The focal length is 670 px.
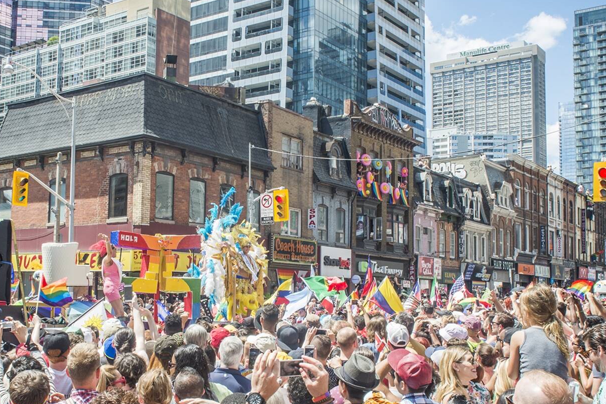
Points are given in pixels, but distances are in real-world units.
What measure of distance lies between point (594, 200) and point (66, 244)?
17358mm

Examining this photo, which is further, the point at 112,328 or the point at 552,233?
the point at 552,233

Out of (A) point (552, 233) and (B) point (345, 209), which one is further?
(A) point (552, 233)

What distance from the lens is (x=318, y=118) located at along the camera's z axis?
128 ft

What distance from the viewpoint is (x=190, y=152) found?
1126 inches

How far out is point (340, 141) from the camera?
38.4 metres

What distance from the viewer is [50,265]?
497 inches

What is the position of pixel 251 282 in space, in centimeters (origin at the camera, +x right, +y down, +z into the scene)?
(-126, 196, 1632)

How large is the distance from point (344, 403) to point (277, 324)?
166 inches

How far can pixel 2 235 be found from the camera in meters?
13.7

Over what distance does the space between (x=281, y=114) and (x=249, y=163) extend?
4.79 metres

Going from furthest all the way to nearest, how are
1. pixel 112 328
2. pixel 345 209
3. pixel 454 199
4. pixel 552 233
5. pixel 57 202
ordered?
pixel 552 233 > pixel 454 199 > pixel 345 209 > pixel 57 202 > pixel 112 328

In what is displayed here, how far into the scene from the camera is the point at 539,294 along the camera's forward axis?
6.26 meters

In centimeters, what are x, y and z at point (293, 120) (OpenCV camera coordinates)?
(-56, -413, 3487)

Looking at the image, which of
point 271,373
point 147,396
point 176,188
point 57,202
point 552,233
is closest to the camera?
point 271,373

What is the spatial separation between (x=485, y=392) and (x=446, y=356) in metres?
0.97

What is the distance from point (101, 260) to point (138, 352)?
1737 cm

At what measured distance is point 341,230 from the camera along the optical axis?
3823 cm

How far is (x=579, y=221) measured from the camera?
225 ft

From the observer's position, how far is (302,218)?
3459cm

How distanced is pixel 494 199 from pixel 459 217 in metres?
6.10

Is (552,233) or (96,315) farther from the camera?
(552,233)

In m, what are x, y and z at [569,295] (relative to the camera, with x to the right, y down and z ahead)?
(4.53, 1.62, 11.97)
